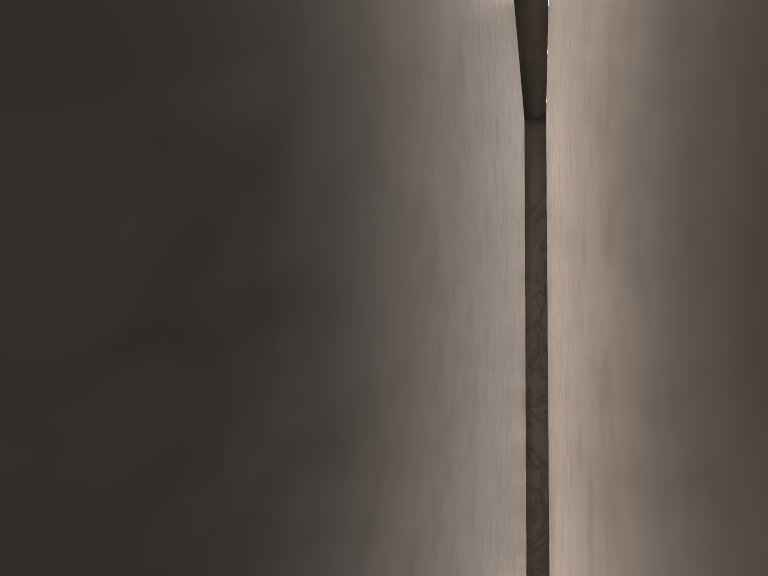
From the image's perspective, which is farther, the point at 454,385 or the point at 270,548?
the point at 454,385

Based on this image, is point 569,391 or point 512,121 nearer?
point 569,391

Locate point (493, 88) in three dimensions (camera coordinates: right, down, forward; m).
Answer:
(0.147, -0.268, 0.644)

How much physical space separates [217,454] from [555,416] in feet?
2.551

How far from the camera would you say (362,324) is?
6.64 inches

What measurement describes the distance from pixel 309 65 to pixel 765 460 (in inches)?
5.06

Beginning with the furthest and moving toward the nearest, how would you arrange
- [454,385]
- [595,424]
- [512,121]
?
[512,121] → [454,385] → [595,424]

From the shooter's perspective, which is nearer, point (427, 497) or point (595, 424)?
point (595, 424)

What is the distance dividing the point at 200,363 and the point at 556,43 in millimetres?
674

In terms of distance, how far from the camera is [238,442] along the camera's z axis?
0.099 metres

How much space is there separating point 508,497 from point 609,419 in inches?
32.05

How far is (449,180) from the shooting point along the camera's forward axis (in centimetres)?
33.0

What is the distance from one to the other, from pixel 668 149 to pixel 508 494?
908 mm

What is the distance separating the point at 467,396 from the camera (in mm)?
403

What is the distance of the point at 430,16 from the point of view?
10.88 inches

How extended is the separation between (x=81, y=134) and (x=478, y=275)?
0.435m

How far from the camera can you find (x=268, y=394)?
0.362 feet

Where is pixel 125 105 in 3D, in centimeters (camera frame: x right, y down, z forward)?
(-3.9, -2.8, 7.3)

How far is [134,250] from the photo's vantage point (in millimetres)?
74

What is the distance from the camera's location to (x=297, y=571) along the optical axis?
123 mm

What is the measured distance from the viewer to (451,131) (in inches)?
13.34

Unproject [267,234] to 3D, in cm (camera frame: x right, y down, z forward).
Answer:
(-2.7, -1.2, 11.0)

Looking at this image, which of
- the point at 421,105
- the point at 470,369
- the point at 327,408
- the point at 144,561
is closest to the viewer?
the point at 144,561
